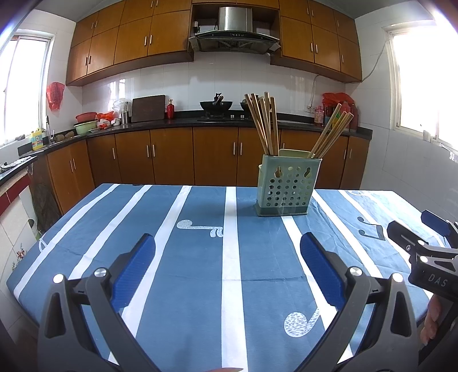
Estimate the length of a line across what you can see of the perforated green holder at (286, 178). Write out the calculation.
Physical size: about 15.5 cm
Opposite edges: (285, 215), (291, 149)
Size in pixels = sqrt((291 - 285)^2 + (215 - 149)^2) = 66 px
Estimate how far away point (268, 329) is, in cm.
15.8
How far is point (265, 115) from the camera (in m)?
0.270
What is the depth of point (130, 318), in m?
0.153
